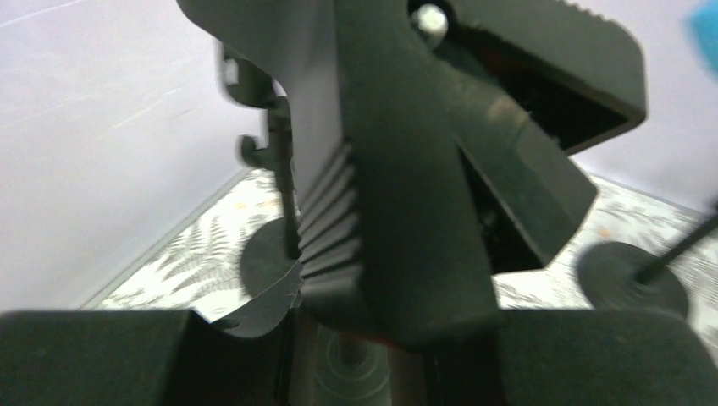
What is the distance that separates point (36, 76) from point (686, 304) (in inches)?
23.84

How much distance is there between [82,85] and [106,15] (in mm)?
58

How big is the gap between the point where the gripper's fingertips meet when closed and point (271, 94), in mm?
129

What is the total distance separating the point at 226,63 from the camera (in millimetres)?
218

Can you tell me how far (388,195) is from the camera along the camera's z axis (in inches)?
1.55

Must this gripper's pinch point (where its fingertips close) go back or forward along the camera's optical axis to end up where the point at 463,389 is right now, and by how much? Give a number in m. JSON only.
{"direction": "back", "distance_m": 0.103}

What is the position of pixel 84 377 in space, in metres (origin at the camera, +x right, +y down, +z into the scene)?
(-0.023, 0.014, 0.030)

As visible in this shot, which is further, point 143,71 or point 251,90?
point 143,71

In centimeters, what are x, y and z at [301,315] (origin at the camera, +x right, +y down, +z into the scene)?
(-1.3, 2.4, 8.1)

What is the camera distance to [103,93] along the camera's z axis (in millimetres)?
302

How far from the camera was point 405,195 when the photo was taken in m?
0.04

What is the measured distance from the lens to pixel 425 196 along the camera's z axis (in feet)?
0.13

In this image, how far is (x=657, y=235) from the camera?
0.45 m

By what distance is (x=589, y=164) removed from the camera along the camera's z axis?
532mm

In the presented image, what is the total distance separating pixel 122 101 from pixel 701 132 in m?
0.64

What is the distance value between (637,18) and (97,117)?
1.835ft

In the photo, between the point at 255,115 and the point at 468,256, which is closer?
the point at 468,256

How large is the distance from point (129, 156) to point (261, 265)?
16.5 centimetres

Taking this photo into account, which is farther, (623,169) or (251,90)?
(623,169)

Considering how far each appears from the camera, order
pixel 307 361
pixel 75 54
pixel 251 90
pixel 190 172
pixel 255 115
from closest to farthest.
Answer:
1. pixel 307 361
2. pixel 251 90
3. pixel 75 54
4. pixel 190 172
5. pixel 255 115

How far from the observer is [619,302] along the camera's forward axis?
1.184 feet

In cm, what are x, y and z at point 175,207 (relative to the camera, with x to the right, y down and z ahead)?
(-21.2, 0.1, 41.5)

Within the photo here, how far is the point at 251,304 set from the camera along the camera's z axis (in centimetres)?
9.0

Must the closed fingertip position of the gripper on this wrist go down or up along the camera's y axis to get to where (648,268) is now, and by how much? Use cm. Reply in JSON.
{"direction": "down", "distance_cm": 4.3}

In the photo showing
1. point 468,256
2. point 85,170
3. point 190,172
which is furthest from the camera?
point 190,172

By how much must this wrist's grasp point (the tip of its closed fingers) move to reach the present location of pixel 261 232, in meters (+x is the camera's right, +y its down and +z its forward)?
(-0.102, 0.008, 0.230)

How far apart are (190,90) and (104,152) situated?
0.348 ft
